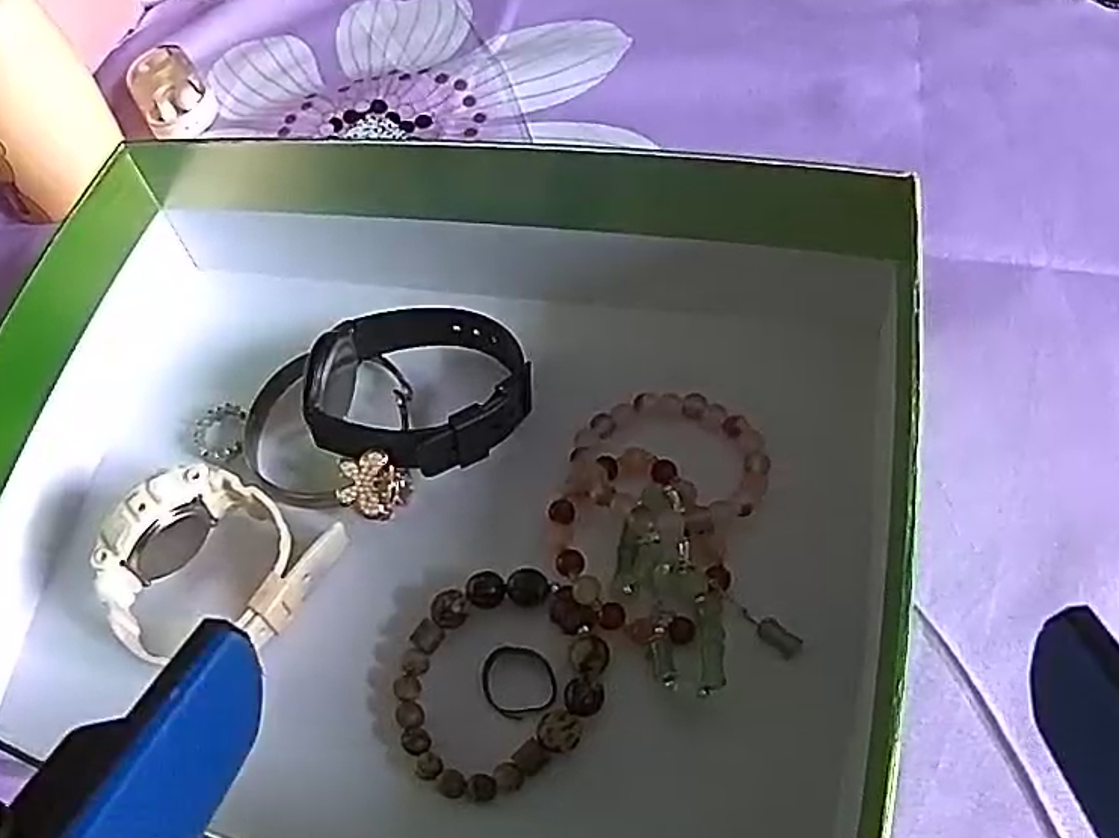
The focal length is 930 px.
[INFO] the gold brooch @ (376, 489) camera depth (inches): 10.6
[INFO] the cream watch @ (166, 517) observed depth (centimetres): 24.7
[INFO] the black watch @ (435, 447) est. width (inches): 2.8
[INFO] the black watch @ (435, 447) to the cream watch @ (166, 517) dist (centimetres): 8.6
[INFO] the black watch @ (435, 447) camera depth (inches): 10.6
